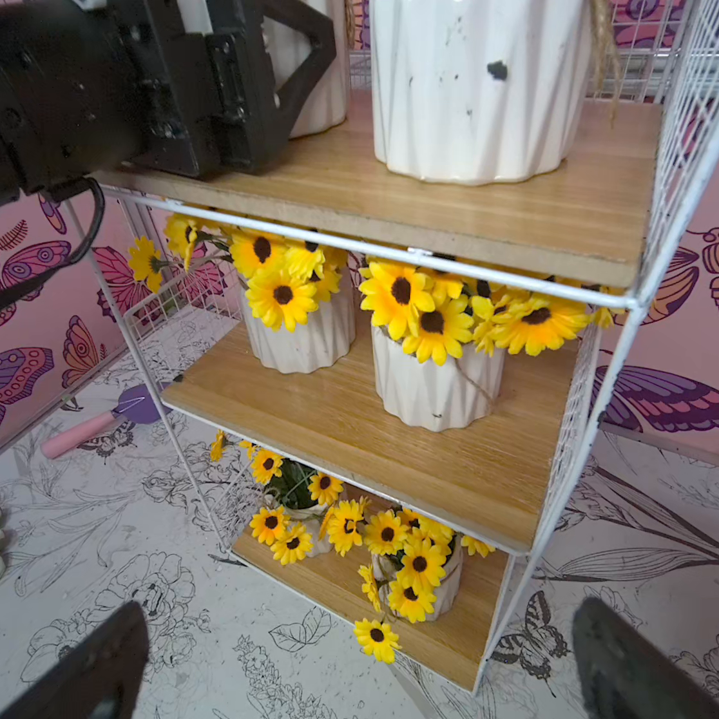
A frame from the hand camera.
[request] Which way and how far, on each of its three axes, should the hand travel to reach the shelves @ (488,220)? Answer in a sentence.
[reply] From the current fingertip position, the shelves @ (488,220) are reached by moving 1.8 inches to the right, 2.6 inches up and 4.0 inches forward.
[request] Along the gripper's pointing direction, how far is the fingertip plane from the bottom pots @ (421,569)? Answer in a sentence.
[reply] To be level with the bottom pots @ (421,569), the gripper must still advance 7.1 inches.
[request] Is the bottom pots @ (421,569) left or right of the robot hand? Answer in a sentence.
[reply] Relative to the gripper, the bottom pots @ (421,569) are on the right.
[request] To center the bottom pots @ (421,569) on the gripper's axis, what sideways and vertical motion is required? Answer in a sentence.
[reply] The gripper should go 1.9 inches to the right and 7.4 inches down.
